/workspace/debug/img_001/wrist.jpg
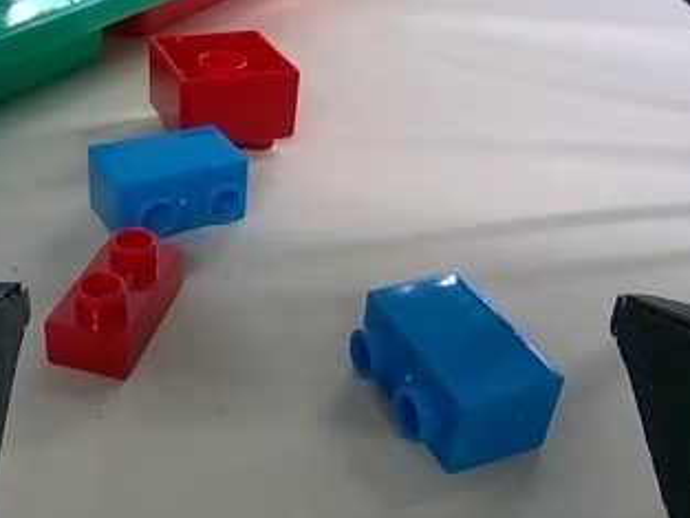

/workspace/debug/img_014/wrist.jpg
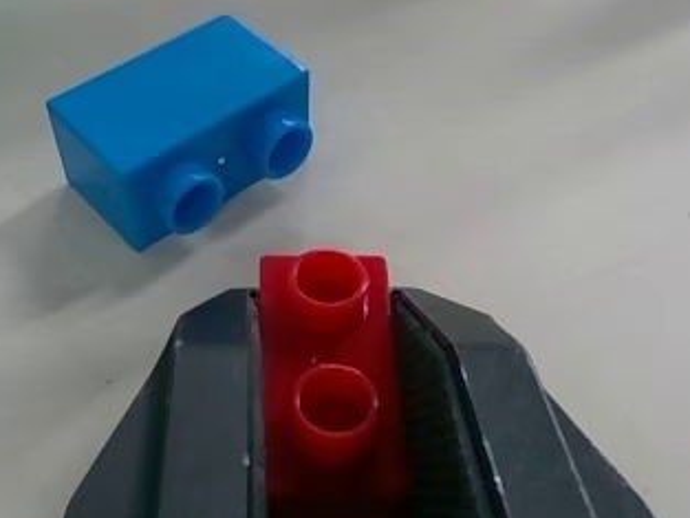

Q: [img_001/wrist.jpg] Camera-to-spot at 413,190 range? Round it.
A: That's 23 centimeters.
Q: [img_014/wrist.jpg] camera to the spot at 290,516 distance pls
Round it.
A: Maybe 8 centimeters.
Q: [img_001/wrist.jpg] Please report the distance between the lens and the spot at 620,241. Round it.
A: About 21 centimeters.
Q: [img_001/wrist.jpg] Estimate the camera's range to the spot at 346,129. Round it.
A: The camera is 26 centimeters from the spot at 346,129.
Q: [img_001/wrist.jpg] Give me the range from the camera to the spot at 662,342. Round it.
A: It's 10 centimeters away.
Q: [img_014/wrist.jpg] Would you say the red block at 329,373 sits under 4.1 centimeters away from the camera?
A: No.
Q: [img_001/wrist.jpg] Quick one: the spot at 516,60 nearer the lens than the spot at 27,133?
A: No.
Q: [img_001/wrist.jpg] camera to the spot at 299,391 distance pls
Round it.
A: That's 16 centimeters.
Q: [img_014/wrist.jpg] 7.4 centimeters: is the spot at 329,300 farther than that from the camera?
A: Yes.
